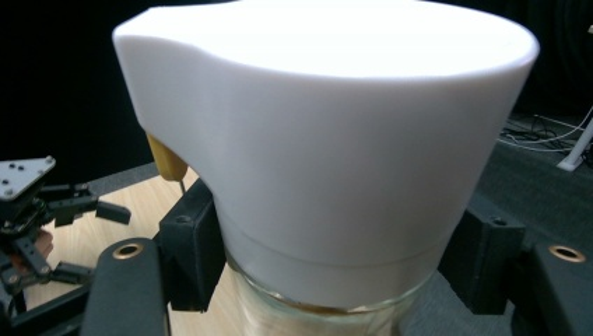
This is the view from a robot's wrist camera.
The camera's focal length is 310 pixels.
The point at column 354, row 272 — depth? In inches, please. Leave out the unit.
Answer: 2.6
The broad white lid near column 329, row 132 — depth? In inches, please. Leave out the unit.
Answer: 1.9
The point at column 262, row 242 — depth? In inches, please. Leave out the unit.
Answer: 2.7
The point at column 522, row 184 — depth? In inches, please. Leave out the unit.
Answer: 59.7
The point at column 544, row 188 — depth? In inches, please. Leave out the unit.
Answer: 58.4
